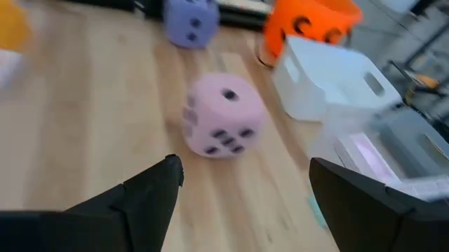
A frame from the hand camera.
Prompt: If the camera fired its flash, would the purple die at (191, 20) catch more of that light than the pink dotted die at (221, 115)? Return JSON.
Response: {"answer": "no"}

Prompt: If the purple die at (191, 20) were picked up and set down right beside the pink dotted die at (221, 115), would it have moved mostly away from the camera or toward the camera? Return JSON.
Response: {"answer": "toward the camera"}

